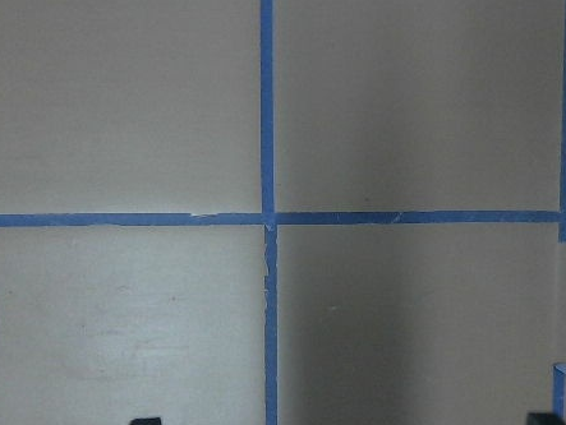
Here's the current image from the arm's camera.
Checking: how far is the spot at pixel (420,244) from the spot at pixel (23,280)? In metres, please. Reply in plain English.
Between the spot at pixel (420,244) and the spot at pixel (23,280), the distance is 0.322 metres.
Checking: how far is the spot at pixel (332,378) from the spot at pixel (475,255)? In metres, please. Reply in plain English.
Between the spot at pixel (332,378) and the spot at pixel (475,255), the distance is 0.155 metres.
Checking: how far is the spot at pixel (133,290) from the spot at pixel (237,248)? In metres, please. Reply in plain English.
Between the spot at pixel (133,290) and the spot at pixel (237,248), the distance is 0.090 metres.
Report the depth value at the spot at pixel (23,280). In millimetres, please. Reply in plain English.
The spot at pixel (23,280) sits 480 millimetres from the camera.
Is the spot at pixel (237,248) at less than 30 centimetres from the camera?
No
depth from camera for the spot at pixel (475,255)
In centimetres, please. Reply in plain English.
The range from the camera to the spot at pixel (475,255) is 48.2 centimetres.
